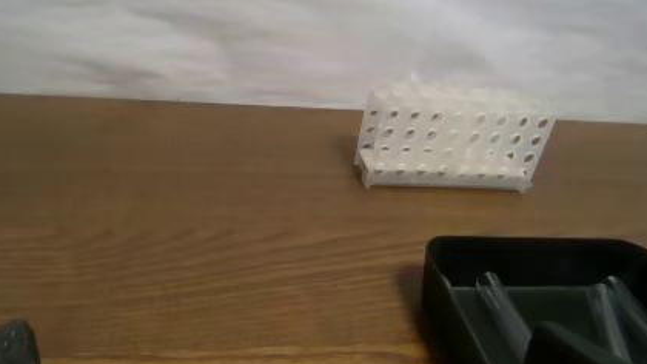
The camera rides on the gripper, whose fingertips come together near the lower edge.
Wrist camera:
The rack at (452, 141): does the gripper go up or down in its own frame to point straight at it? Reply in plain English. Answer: In the gripper's frame, the vertical direction toward the rack at (452, 141) is down.
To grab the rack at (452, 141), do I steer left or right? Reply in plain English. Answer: In this image, the rack at (452, 141) sits on the gripper's right.
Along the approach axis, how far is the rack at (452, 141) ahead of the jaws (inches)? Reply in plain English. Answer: Only counting the approach direction, the rack at (452, 141) is forward of the fingertip plane by 15.0 in.
